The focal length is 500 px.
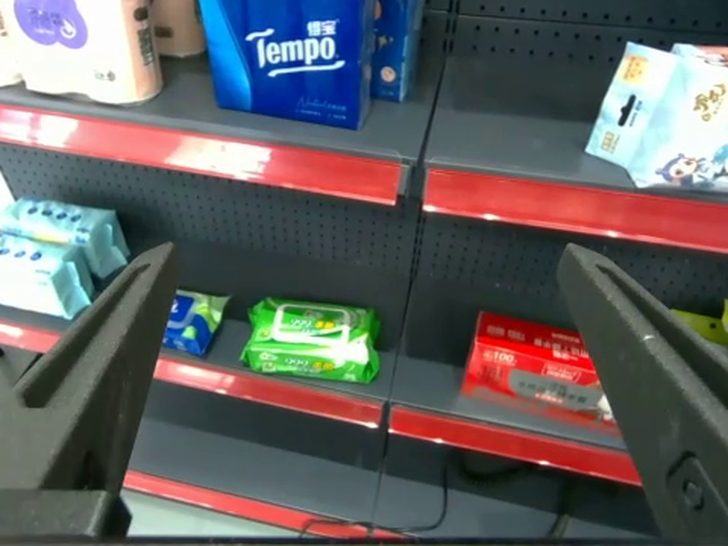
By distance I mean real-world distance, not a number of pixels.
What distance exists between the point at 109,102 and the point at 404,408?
0.549 meters

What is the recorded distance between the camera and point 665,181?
43.5 centimetres

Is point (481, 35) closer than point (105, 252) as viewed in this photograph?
Yes

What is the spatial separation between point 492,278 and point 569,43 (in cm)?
39.8

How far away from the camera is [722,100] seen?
387 mm

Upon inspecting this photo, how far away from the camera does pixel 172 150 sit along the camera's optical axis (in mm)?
495

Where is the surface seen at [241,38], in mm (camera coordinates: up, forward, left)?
(224, 465, 119)

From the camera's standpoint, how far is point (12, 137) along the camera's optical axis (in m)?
0.522

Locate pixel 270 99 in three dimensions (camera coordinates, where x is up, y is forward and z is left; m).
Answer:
(0.178, 0.501, 0.098)

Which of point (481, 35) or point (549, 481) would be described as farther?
point (549, 481)

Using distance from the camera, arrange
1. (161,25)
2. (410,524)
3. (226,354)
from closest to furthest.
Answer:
(161,25)
(226,354)
(410,524)

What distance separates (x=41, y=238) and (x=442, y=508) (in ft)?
2.969

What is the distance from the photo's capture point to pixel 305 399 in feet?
2.400

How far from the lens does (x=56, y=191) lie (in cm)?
94.5

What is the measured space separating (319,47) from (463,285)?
1.852ft

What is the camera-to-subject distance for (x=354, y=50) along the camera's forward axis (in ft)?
1.469

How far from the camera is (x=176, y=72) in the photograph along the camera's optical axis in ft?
1.922

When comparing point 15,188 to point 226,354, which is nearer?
point 226,354

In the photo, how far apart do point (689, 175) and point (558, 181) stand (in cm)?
10.1

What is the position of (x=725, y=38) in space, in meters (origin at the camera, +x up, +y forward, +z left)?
(0.278, 0.614, -0.427)

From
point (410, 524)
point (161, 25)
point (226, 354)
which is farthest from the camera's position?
point (410, 524)

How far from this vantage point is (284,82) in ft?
1.591

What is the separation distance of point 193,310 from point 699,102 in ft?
2.281
